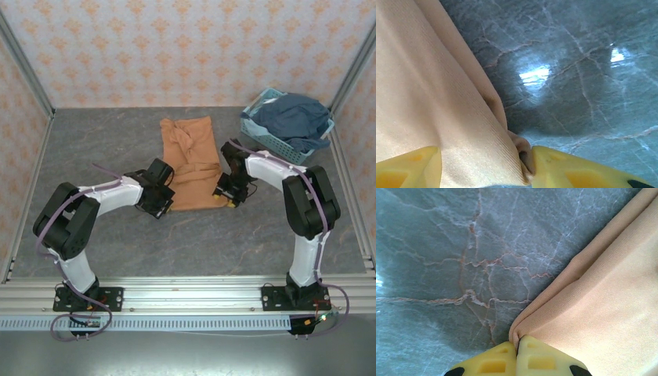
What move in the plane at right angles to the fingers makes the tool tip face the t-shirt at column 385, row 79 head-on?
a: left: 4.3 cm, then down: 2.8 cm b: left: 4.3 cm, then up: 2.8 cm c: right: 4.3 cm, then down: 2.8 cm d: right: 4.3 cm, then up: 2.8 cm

b

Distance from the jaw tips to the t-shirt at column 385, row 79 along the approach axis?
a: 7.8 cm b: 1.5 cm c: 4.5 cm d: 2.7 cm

b

